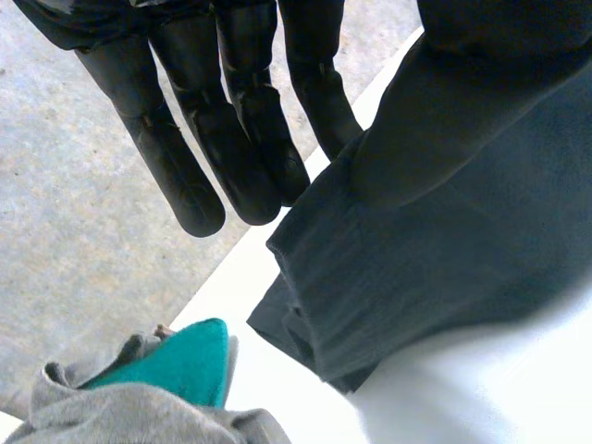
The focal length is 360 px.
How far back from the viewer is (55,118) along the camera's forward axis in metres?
0.611

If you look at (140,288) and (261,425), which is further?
(140,288)

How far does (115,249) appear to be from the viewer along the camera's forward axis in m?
0.673

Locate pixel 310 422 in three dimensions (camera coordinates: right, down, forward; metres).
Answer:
(0.012, 0.180, 0.329)

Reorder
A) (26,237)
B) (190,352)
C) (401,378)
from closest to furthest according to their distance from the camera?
(401,378) < (190,352) < (26,237)

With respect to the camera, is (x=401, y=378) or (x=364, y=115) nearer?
(x=401, y=378)

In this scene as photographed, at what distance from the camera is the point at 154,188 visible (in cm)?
69.3

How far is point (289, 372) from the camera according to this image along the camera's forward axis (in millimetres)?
390

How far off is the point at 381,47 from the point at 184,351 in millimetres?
839

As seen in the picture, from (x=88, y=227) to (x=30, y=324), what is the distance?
19.1cm

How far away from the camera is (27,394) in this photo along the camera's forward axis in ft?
2.077

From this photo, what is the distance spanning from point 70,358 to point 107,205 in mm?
287

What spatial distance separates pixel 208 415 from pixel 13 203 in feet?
1.628

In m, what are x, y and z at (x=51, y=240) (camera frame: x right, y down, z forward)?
(-0.426, 0.026, 0.625)

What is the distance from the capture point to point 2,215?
589mm

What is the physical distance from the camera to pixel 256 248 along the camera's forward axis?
693 mm

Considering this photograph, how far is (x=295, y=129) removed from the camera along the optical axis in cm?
81.8
